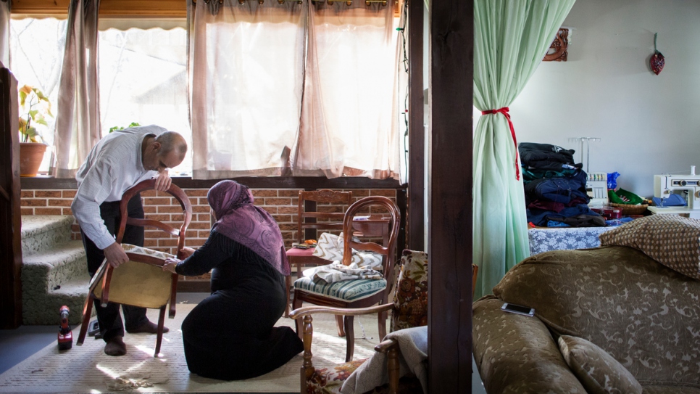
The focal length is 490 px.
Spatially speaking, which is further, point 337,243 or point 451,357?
point 337,243

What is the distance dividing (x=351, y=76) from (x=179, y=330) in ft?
8.28

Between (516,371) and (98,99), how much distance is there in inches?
165

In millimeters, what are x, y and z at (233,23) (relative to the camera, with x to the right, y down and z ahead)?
(-1018, -1516, 4316)

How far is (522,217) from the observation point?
2859 mm

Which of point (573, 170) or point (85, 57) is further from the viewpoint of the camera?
point (85, 57)

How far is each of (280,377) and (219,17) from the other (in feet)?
10.2

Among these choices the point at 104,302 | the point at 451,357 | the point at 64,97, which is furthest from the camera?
the point at 64,97

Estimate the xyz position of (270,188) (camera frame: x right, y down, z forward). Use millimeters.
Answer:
(-724, -79, 4500)

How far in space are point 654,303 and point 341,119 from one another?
3014 mm

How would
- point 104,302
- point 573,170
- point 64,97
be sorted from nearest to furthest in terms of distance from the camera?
point 104,302, point 573,170, point 64,97

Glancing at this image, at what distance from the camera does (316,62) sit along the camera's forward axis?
4.34m

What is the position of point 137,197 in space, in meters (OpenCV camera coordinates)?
(-1.41, 0.00, 3.28)

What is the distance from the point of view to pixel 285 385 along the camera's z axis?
2615 millimetres

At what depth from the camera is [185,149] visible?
306cm

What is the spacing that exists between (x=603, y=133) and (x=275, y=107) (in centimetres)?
297

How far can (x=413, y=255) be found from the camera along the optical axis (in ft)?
7.28

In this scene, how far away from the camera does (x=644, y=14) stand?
176 inches

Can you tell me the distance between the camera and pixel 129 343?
10.8ft

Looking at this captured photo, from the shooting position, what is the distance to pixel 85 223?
2.80m

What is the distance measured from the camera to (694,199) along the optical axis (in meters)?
3.89

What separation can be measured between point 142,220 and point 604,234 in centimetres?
261

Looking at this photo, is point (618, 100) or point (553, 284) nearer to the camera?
point (553, 284)
